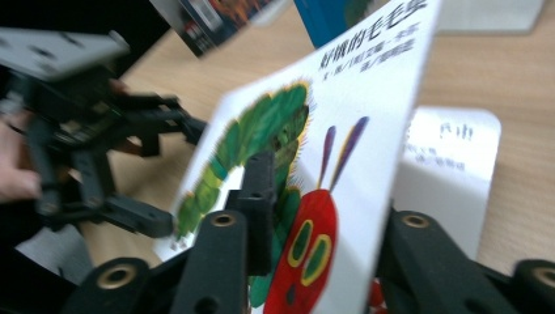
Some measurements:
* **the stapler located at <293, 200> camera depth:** not in frame
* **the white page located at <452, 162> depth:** 0.152m
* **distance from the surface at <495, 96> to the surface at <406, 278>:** 0.157m
